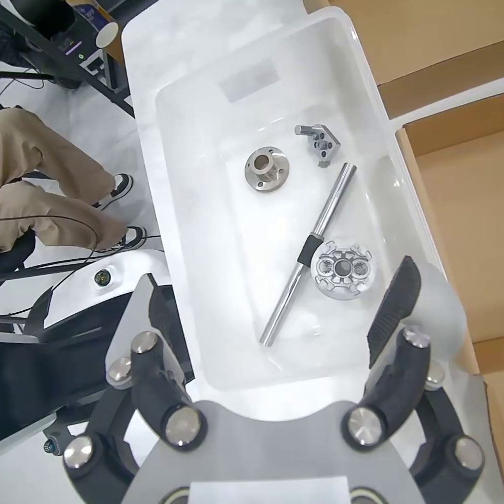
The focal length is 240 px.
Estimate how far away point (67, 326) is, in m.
0.682
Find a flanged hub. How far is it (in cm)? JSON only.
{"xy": [262, 170], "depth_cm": 29.5}
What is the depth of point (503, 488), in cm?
20.4
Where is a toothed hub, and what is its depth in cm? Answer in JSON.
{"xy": [343, 269], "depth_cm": 22.5}
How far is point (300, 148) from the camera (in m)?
0.297
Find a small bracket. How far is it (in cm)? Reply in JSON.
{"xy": [322, 144], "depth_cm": 27.8}
